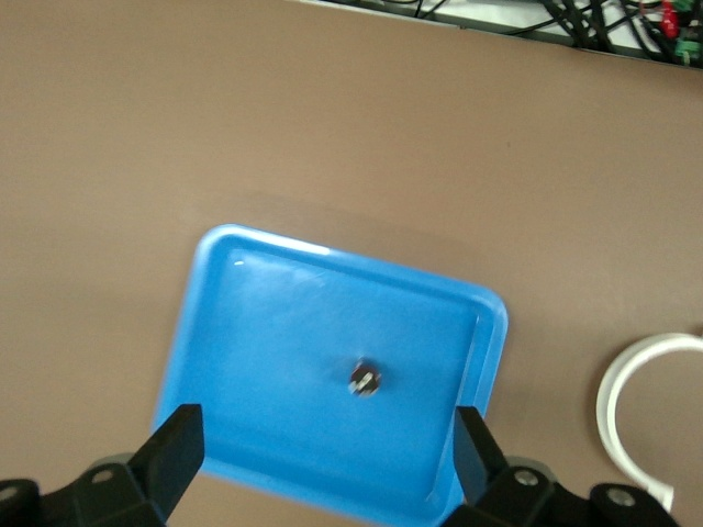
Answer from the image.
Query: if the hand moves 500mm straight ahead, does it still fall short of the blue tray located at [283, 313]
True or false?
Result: false
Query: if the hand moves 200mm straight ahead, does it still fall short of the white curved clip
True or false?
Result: true
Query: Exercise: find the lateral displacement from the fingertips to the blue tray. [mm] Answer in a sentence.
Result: The horizontal offset in the image from the tool tip to the blue tray is 69mm left.
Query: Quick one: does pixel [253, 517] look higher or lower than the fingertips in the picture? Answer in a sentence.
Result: Pixel [253, 517] is lower in the picture.
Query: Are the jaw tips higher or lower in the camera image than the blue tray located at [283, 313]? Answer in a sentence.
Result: The jaw tips are lower in the camera image.
